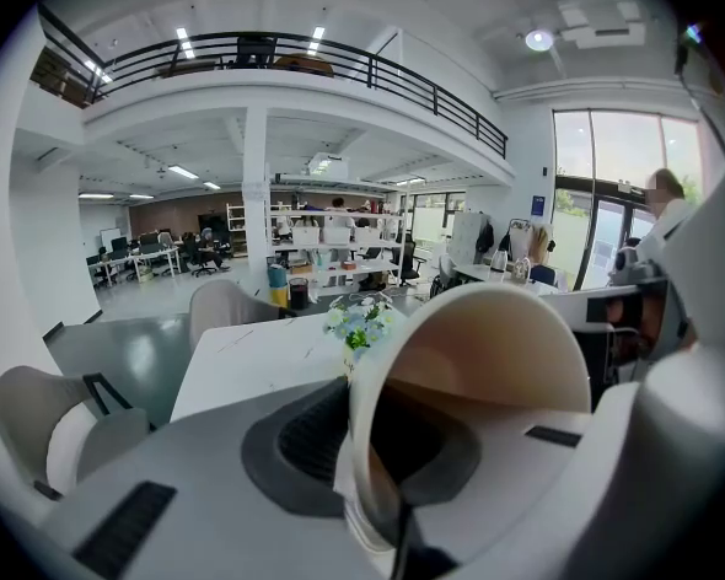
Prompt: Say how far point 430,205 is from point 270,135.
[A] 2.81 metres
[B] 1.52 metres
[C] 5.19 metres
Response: [C] 5.19 metres

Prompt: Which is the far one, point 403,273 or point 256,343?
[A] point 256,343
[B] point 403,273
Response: [B] point 403,273

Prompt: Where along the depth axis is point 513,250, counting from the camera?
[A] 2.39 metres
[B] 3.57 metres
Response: [B] 3.57 metres

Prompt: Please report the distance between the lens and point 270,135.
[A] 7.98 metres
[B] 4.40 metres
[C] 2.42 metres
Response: [C] 2.42 metres

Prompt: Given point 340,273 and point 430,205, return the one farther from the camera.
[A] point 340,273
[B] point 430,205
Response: [B] point 430,205

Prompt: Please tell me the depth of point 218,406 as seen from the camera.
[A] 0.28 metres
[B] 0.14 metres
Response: [A] 0.28 metres

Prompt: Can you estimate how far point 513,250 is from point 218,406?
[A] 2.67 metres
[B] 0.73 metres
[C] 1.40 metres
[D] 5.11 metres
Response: [D] 5.11 metres

